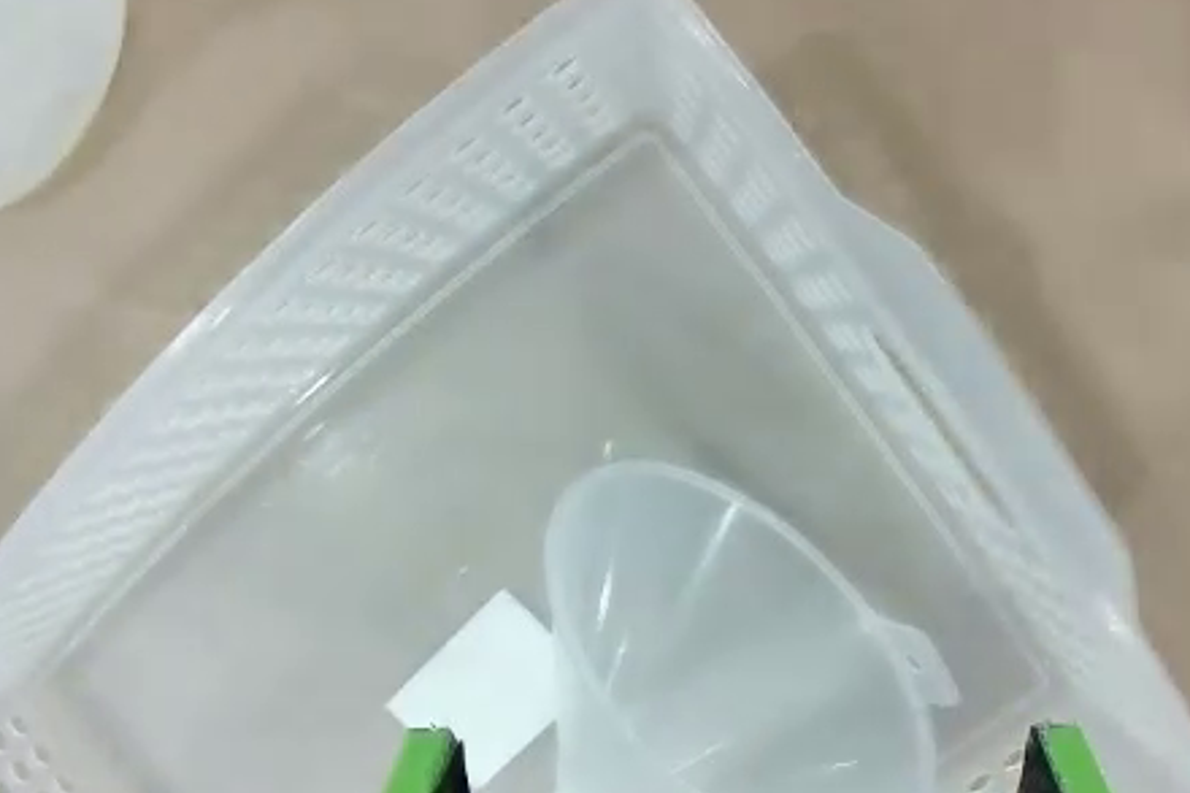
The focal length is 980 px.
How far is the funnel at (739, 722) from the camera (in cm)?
27.3
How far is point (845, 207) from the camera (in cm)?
16.4
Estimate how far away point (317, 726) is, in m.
0.266
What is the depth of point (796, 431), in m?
0.250
